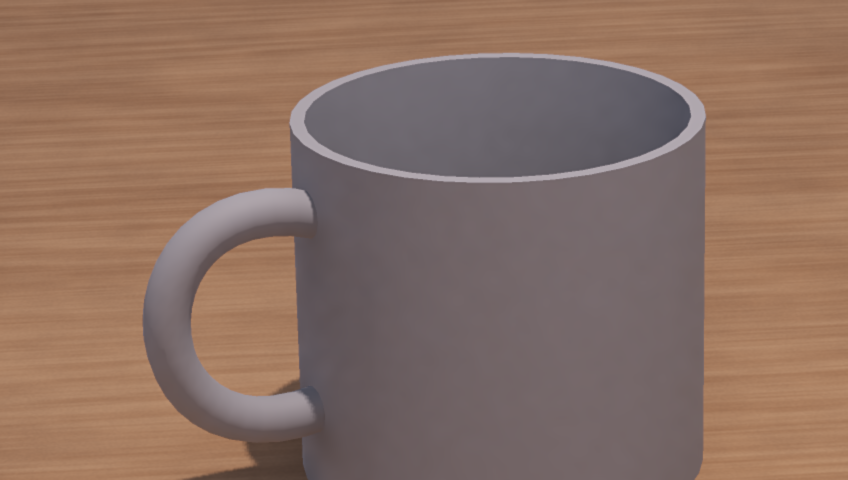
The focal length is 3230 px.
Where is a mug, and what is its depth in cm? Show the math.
Position in the image: (472, 276)
Edges: (154, 266), (704, 266)
Size in the image = 704 - 154 = 550 px
True size ≈ 11.5 cm
Distance from the camera = focal length · true size / size in the image = 3230 · 11.5 / 550 = 67.5 cm
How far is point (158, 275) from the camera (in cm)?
65.7
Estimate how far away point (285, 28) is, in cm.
101.7
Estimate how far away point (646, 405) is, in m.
0.667
